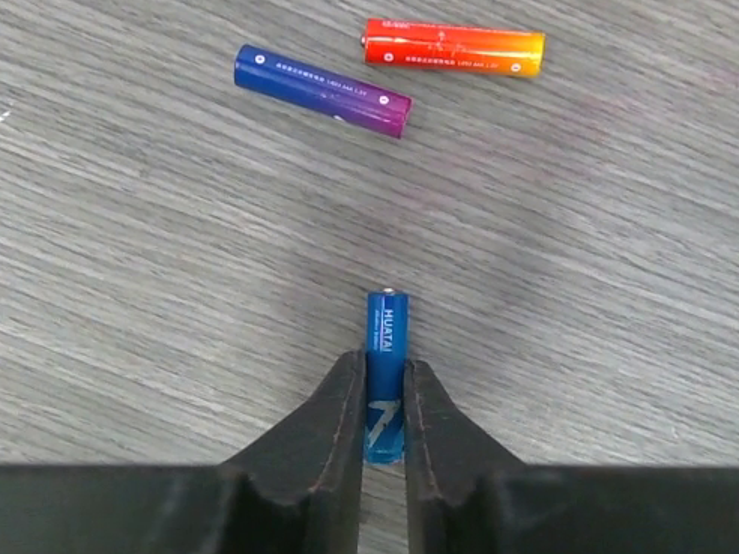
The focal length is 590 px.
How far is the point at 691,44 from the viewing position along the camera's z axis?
0.147 metres

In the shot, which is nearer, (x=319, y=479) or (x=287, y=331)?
(x=319, y=479)

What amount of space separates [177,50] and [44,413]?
99 mm

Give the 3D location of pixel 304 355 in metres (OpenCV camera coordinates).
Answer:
(-0.017, 0.020, 0.151)

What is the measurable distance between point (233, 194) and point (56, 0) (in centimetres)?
6.5

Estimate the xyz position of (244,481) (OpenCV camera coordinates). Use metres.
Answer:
(-0.009, 0.014, 0.040)

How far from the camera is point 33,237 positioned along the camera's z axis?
152 mm

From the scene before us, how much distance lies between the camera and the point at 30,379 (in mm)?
153

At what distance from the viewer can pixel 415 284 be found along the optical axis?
15.0cm

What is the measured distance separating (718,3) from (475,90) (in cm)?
6.6

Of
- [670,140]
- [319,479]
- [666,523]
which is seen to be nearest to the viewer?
[666,523]

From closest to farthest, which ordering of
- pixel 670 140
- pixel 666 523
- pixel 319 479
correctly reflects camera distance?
1. pixel 666 523
2. pixel 319 479
3. pixel 670 140

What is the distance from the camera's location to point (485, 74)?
0.149 meters

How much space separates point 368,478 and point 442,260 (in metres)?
0.060

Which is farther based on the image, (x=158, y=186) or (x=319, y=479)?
(x=158, y=186)

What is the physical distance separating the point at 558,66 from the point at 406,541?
0.422ft

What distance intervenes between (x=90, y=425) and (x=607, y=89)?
0.519 feet

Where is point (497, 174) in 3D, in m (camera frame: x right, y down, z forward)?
(0.033, -0.026, 0.149)

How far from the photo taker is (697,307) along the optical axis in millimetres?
148

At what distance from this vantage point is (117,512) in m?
0.032

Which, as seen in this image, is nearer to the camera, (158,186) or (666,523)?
(666,523)

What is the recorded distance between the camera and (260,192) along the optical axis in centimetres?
15.1

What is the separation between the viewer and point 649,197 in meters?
0.148
